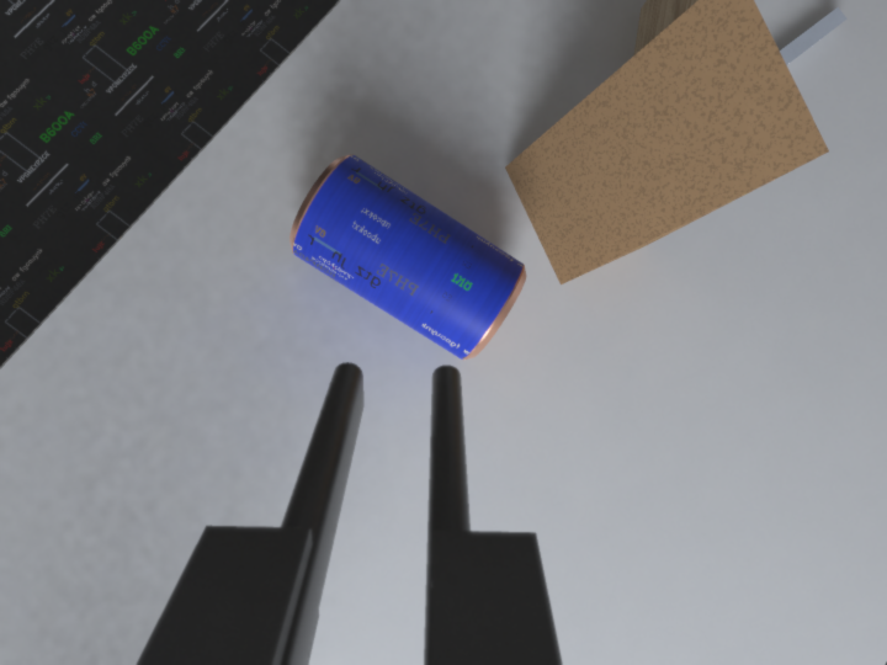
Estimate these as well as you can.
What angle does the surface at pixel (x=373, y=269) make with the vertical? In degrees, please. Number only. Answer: 50
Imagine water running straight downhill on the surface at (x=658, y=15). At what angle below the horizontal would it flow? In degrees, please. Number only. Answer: 90
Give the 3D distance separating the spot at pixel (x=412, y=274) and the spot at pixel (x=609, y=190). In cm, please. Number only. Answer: 12
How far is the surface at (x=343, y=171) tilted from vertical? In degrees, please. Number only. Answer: 66
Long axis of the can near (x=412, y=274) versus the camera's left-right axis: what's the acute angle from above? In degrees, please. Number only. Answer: 31
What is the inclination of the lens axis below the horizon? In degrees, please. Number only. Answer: 80
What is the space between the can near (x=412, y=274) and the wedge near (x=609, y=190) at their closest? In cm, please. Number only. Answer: 4
